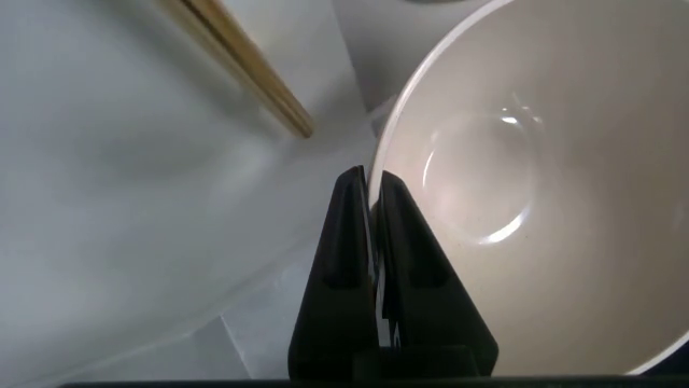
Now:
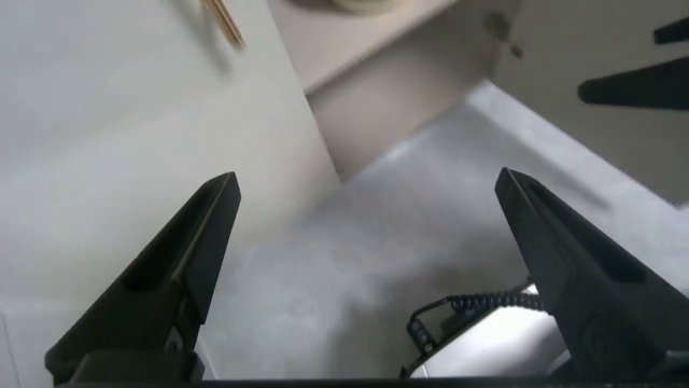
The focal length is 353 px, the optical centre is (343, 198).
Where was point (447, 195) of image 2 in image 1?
hidden
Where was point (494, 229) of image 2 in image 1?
hidden
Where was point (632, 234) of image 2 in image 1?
out of view
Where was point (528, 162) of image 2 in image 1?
hidden
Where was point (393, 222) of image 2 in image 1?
hidden
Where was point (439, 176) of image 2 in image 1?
hidden
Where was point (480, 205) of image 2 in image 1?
hidden
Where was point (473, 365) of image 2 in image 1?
out of view
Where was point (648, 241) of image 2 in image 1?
out of view
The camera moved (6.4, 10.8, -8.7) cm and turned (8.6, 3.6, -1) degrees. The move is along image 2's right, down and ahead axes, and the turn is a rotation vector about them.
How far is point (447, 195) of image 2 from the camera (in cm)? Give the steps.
Same point in image 1: hidden, so can't triangulate
Depth by eye ≈ 77.0 cm
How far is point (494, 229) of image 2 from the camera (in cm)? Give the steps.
Same point in image 1: hidden, so can't triangulate
Depth by eye ≈ 75.2 cm
